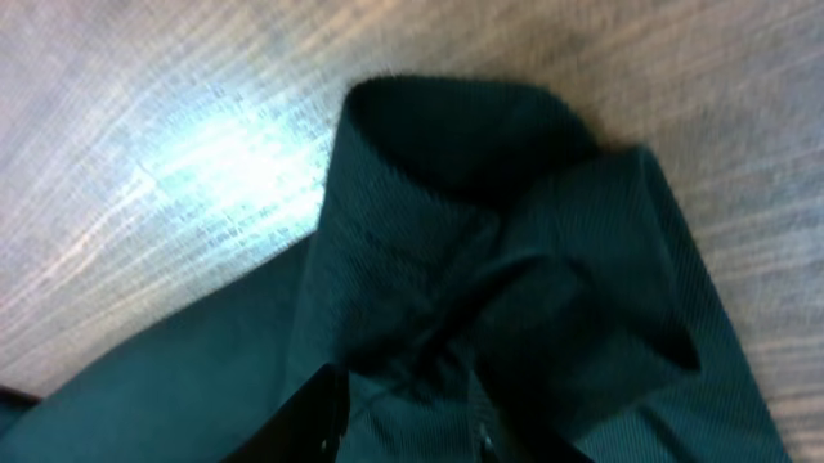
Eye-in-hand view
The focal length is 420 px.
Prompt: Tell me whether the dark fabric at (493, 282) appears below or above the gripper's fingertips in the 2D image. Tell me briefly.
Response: In the 2D image, the dark fabric at (493, 282) is above the gripper's fingertips.

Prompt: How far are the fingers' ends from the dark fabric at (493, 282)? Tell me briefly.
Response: Measured at the fingertips, my distance to the dark fabric at (493, 282) is 1.2 inches.

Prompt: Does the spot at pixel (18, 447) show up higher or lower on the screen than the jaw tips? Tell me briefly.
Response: In the 2D image, the spot at pixel (18, 447) appears lower than the jaw tips.

